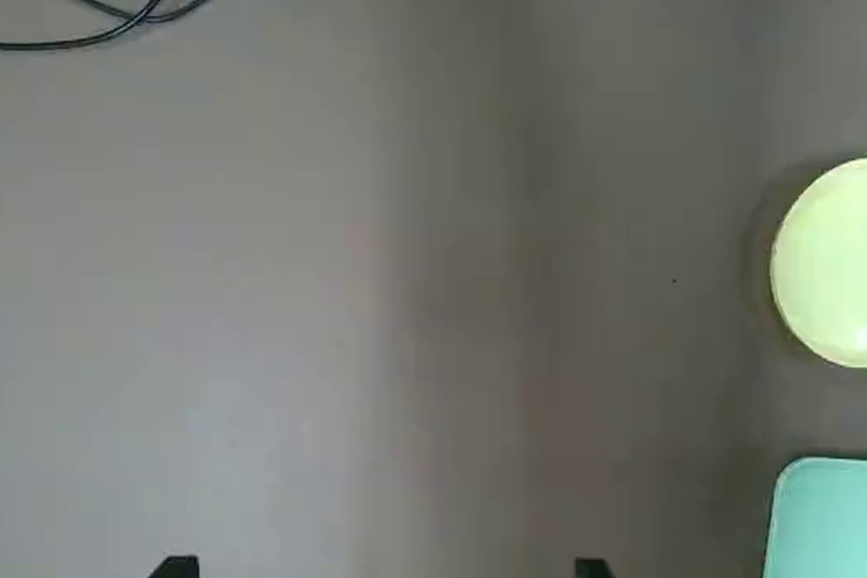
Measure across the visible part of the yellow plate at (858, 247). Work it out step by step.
Physical span ≈ 18.3 cm
Edges: (857, 160), (857, 366)
Span in pixels = 366 − 160 = 206 px
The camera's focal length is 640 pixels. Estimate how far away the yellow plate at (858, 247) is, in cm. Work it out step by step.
Depth = focal length × physical span / span in pixels = 640 × 18.3 / 206 = 56.9 cm
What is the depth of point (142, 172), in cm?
51.9
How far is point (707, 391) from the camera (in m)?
0.57
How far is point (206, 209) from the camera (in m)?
0.53
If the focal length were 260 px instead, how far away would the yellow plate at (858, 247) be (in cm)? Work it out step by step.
Depth = focal length × physical span / span in pixels = 260 × 18.3 / 206 = 23.1 cm
